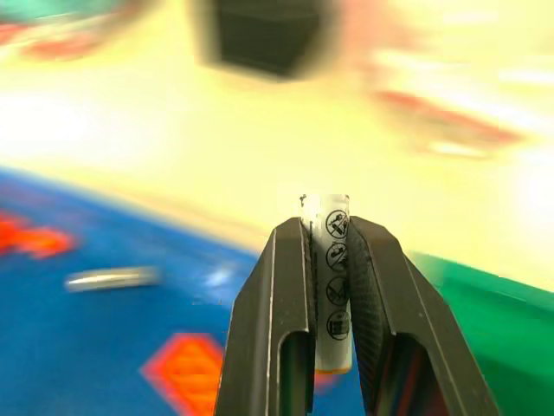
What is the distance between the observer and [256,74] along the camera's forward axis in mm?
350

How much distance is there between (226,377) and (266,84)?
1.063 feet

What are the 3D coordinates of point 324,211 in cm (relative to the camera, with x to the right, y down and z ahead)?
(1.3, 0.1, 8.9)

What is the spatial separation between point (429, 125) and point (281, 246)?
25.6cm

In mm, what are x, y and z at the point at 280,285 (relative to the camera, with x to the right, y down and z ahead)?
(2, 15, 65)

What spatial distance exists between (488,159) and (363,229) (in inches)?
9.79

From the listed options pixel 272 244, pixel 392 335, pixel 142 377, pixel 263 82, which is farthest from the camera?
pixel 263 82

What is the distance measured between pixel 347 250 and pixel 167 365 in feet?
0.454

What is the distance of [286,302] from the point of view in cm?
6.1

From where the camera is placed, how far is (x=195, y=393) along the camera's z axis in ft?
0.560

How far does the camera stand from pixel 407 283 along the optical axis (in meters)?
0.065

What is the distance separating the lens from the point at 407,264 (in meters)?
0.069

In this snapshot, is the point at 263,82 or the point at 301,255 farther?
the point at 263,82

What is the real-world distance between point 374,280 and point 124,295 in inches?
7.28

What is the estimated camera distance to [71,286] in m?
0.214

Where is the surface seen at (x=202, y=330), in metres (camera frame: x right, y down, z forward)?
(-0.039, 0.069, 0.191)

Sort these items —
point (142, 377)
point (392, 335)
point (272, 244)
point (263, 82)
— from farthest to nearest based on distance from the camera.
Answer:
point (263, 82) → point (142, 377) → point (272, 244) → point (392, 335)

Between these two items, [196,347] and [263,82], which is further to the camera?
[263,82]

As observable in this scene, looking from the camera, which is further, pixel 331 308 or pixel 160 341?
pixel 160 341

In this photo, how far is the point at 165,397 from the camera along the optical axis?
0.170 m

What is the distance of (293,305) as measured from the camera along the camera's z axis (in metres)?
0.061

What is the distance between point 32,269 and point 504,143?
367 millimetres

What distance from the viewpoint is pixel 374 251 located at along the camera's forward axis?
0.238 ft
